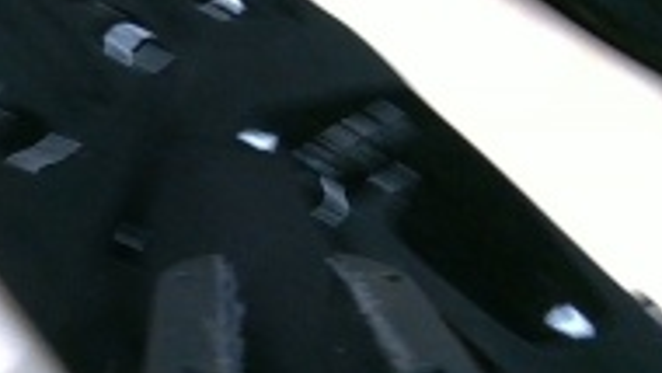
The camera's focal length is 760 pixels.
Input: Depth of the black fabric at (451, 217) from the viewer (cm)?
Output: 15.5 centimetres
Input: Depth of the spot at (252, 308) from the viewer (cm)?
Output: 11.8 centimetres
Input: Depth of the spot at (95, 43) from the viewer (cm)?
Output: 15.1 centimetres
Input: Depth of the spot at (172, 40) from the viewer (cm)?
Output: 15.5 centimetres
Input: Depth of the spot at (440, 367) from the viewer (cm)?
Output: 7.7 centimetres
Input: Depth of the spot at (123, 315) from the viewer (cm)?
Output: 11.6 centimetres
